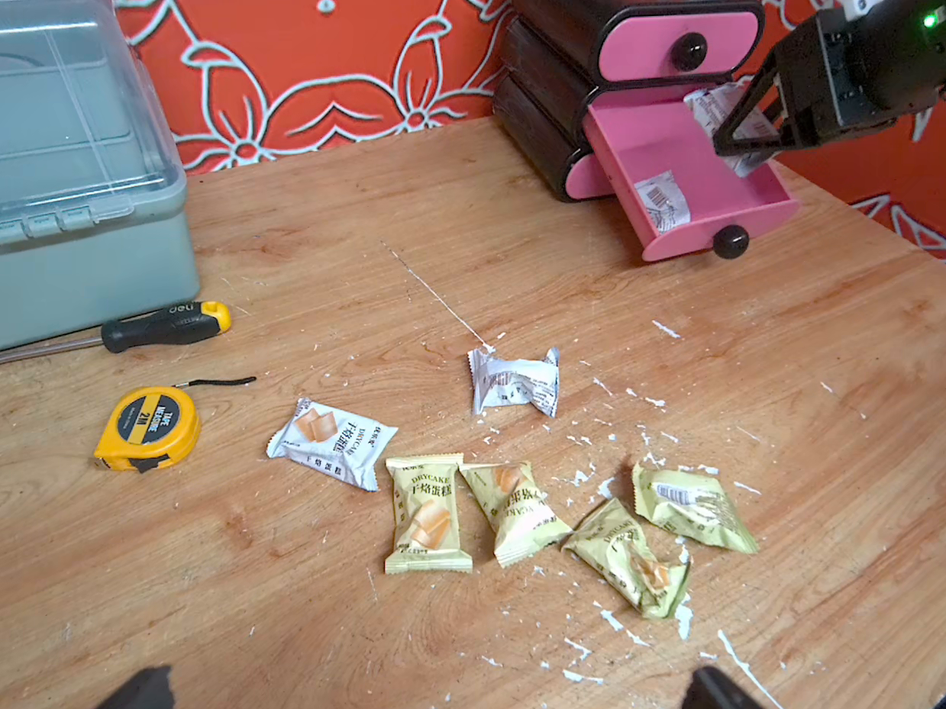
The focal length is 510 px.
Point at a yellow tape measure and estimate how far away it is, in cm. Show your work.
Position in the image: (151, 431)
Edges: (134, 469), (172, 388)
Span in the image = sqrt((172 - 134)**2 + (469 - 388)**2) = 89 px
True span ~ 6.0 cm
Depth = focal length * true span / span in the image = 510 * 6.0 / 89 = 34.4 cm
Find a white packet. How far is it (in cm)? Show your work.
Position in the image: (330, 438)
Edges: (285, 426), (379, 458)
Span in the image = sqrt((379 - 285)**2 + (458 - 426)**2) = 99 px
True span ~ 7.4 cm
Depth = focal length * true span / span in the image = 510 * 7.4 / 99 = 38.1 cm
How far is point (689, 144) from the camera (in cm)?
53.6
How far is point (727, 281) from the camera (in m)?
0.518
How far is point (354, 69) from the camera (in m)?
0.617
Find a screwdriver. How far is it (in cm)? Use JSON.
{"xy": [182, 323], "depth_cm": 41.5}
